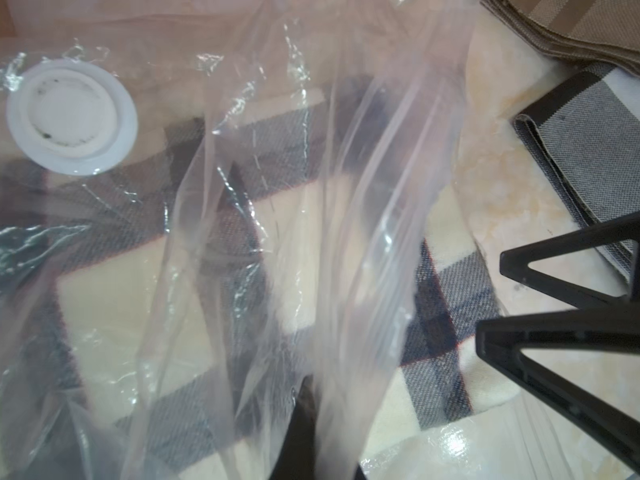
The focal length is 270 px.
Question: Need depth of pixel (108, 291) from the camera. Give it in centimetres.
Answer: 15.5cm

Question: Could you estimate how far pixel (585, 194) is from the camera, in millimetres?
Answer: 258mm

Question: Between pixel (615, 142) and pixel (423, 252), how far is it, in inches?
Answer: 8.8in

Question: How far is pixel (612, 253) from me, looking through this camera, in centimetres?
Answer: 26.1cm

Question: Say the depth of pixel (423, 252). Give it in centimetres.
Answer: 20.9cm

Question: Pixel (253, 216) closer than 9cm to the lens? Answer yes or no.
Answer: No

